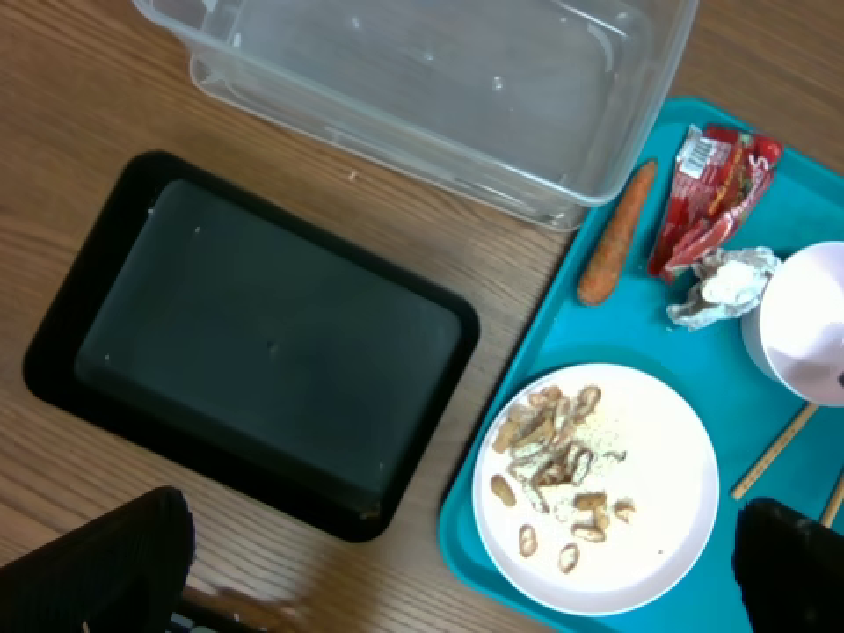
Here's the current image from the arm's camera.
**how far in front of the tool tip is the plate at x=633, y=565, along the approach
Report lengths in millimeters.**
~238 millimeters

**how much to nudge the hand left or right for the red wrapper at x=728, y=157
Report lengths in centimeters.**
20 centimeters right

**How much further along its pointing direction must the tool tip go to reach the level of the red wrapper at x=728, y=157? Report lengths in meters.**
~0.38 meters

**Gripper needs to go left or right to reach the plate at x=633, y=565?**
right

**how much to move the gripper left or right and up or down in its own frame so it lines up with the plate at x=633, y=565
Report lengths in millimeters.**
129 millimeters right / 290 millimeters down

